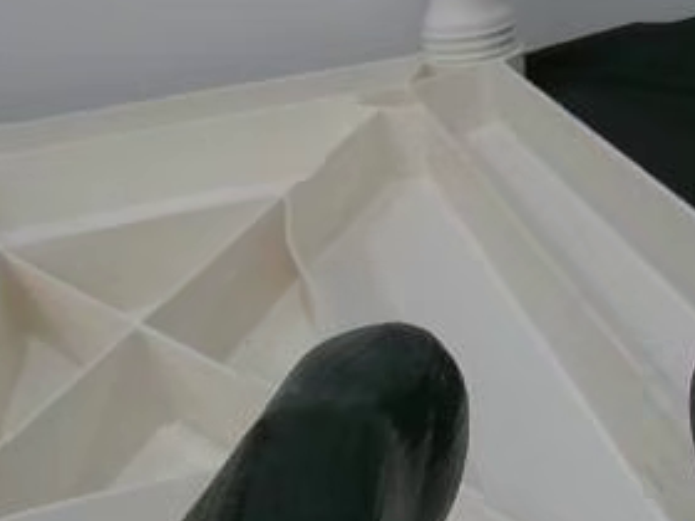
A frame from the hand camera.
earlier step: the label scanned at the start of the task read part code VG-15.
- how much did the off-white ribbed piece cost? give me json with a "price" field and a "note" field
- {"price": null, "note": "can't tell the price from the photo"}
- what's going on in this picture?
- it's a close-up of an off-white, plastic-looking piece with raised crossing ribs, with a dark rounded tip poking in from below and a pale ridged part at the top.
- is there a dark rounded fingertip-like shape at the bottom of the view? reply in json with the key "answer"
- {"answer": "yes"}
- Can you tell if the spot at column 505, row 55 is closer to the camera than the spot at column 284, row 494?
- no
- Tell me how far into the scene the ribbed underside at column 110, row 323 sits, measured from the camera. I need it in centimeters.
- approximately 30.2 centimeters
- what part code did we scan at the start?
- the part code was VG-15.
